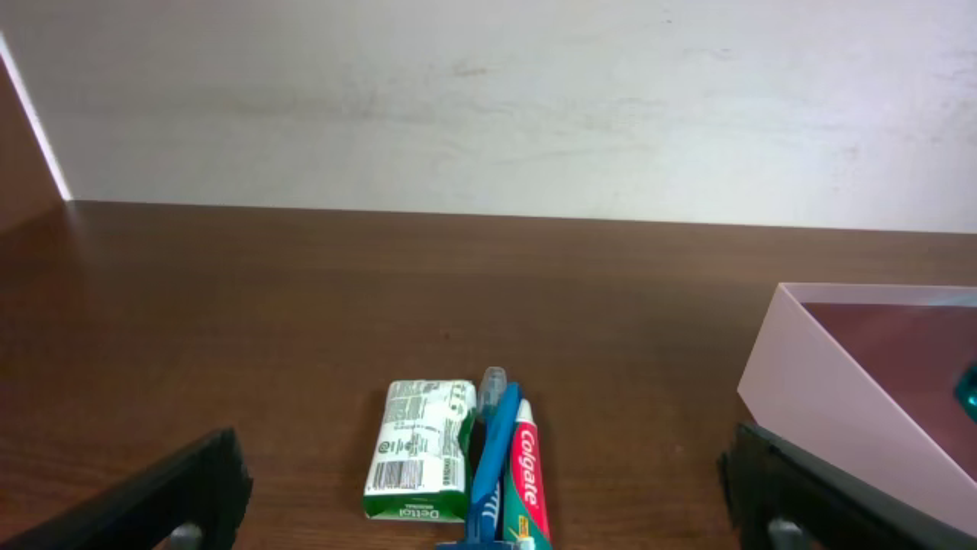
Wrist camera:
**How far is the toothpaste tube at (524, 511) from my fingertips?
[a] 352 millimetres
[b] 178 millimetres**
[b] 178 millimetres

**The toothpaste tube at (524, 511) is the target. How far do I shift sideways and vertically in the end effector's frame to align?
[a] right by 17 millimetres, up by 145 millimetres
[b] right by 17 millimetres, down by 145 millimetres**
[b] right by 17 millimetres, down by 145 millimetres

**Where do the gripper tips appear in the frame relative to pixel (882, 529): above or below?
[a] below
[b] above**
[b] above

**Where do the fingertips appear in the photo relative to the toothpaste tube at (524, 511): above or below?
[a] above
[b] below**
[a] above

